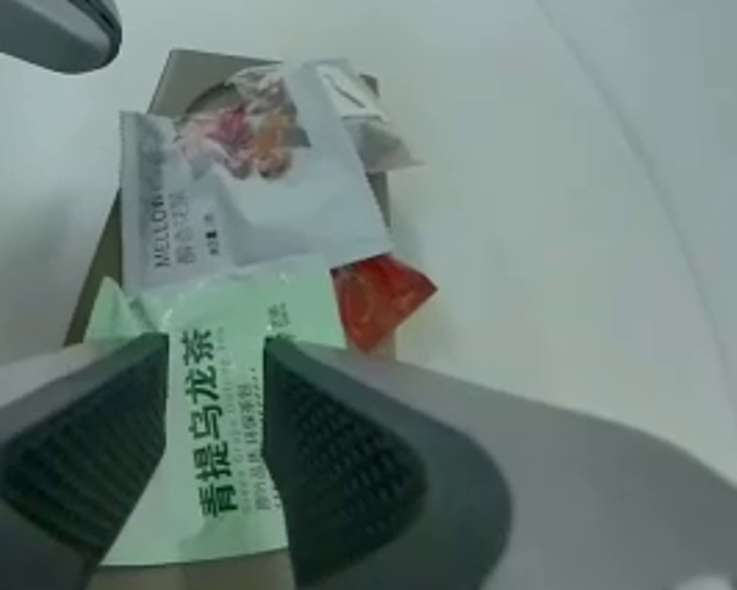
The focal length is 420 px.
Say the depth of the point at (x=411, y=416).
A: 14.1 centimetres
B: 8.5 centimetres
B: 8.5 centimetres

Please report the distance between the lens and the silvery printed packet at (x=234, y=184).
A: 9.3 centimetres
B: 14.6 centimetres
B: 14.6 centimetres

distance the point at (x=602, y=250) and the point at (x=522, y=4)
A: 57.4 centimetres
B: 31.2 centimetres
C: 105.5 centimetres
B: 31.2 centimetres

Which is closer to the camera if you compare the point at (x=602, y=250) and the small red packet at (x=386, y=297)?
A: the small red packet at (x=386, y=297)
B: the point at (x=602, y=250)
A: the small red packet at (x=386, y=297)

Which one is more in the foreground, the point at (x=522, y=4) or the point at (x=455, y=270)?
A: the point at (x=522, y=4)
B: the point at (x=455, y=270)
B: the point at (x=455, y=270)

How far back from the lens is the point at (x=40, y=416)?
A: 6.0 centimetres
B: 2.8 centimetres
A: 6.0 centimetres

